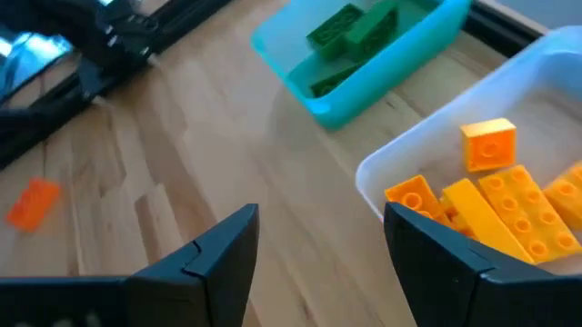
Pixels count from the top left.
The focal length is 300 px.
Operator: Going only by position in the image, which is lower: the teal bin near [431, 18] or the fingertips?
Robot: In the image, the fingertips appear lower than the teal bin near [431, 18].
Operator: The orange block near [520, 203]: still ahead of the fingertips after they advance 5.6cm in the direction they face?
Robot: yes
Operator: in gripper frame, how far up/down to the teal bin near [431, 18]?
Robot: The TCP, moving up or down in the tool frame to center on the teal bin near [431, 18], needs to go 8.4cm up.
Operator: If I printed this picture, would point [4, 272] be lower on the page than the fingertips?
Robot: Yes.
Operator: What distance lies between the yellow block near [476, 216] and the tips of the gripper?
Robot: It measures 14.4cm.
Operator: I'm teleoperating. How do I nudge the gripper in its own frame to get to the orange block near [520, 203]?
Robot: It's 14.5cm to the right, 4.1cm down and 8.5cm forward.
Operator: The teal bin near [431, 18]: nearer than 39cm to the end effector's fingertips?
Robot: yes
